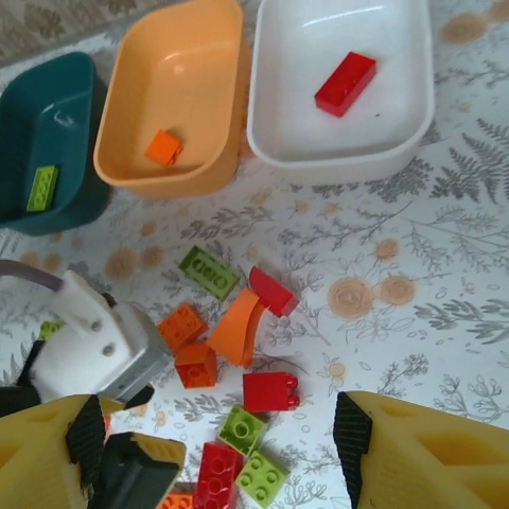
- Would the centre of the photo get closer to the orange lego located at (x=164, y=148) if the orange lego located at (x=164, y=148) were nudged slightly leftward?
- No
- If the next step is backing off from the orange lego located at (x=164, y=148), which way, right or left in the camera image, should the gripper head?
- Right
